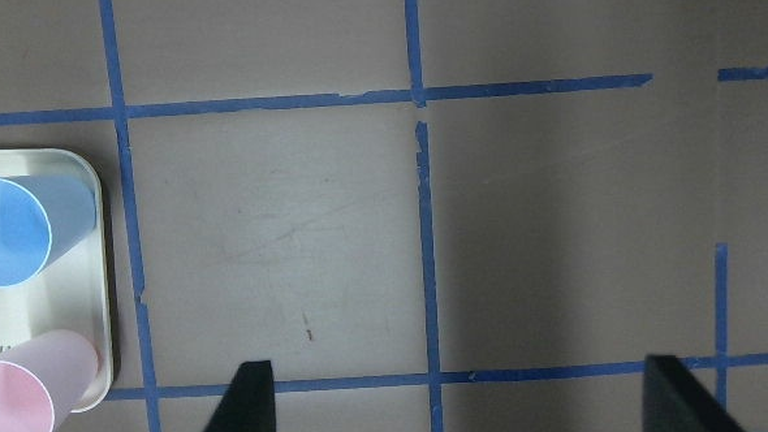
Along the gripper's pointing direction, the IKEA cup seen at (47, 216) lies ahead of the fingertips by 24.5 cm.
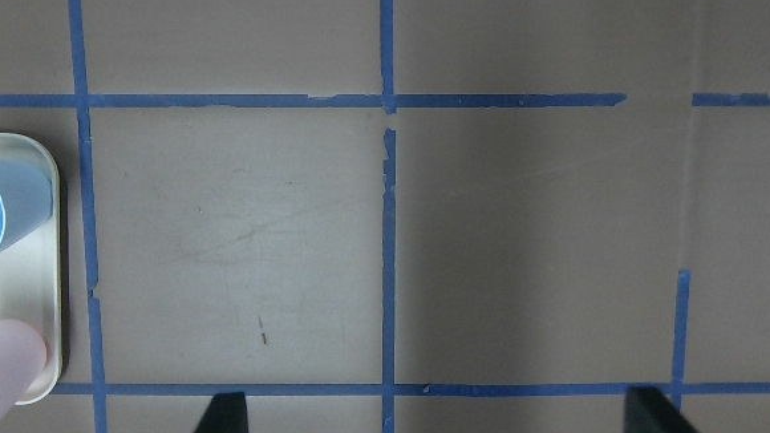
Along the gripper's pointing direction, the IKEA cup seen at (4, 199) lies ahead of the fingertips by 24.9 cm.
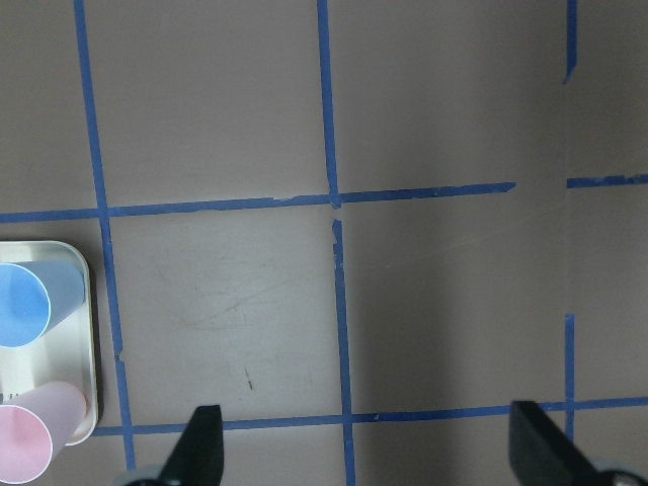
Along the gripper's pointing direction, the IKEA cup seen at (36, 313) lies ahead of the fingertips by 30.8 cm.
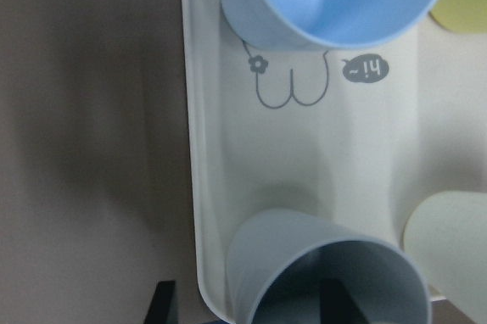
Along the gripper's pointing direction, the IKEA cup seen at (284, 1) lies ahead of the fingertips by 6.5 cm.
